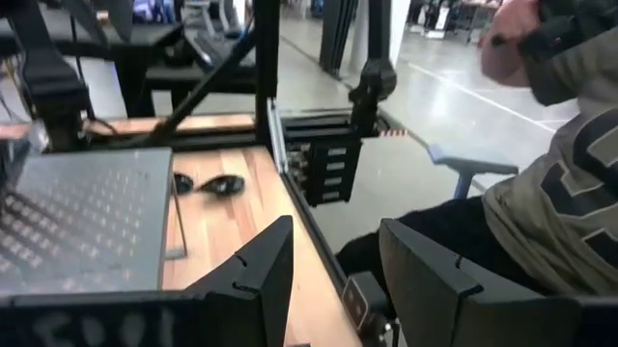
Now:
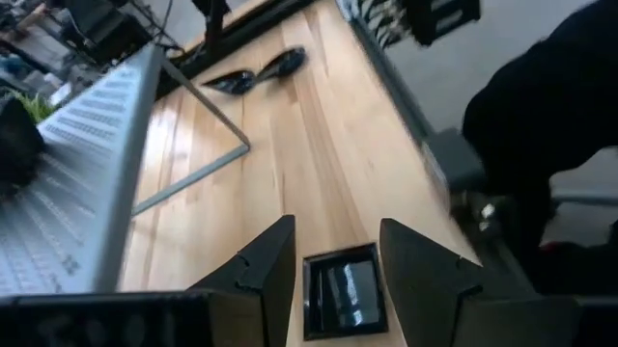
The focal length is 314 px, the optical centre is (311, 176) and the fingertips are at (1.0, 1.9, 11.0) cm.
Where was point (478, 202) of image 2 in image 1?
[381, 322]
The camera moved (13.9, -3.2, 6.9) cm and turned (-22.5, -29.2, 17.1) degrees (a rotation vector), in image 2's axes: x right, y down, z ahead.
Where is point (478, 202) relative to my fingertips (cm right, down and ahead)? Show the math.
Match in image 1: (381, 322)
Lens distortion: small
Without the rotation = (381, 322) rotated by (22.5, 29.2, -17.1) degrees = (606, 152)
Parallax in x = 606 - 478 = 128 px
Pixels from centre = 606 - 311 = 295 px
Depth = (focal length * move right - pixels from centre * move ahead) / parallax = (314 * 13.9 - 295 * 6.9) / 128 = (4364.6 - 2035.5) / 128 = 2329.1 / 128 = 18.2 cm
Right of the camera = (x - centre x) * depth / focal length = (478 - 311) * 18.2 / 314 = 9.7 cm
Down from the camera = (y - centre y) * depth / focal length = (202 - 176) * 18.2 / 314 = 1.5 cm
Offset = (right, down, depth) - fingertips = (9.7, 1.5, 18.2) - (1.0, 1.9, 11.0) = (8.7, -0.4, 7.2) cm
Would closing now pinch that exact spot? no
